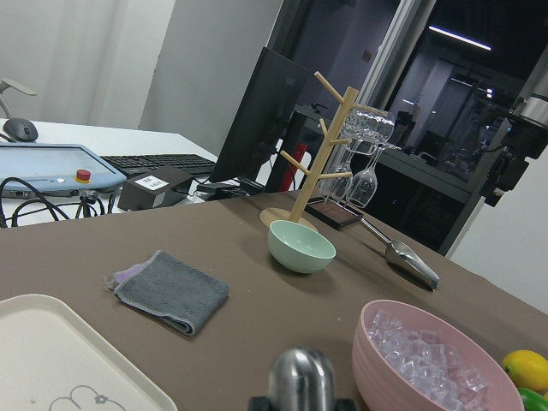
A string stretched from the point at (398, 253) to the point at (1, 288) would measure 82 centimetres.
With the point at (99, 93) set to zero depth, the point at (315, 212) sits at -111 centimetres.
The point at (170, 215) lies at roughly 75 centimetres from the camera.
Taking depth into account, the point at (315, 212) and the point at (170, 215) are 46 centimetres apart.
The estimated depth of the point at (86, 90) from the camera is 218 centimetres.
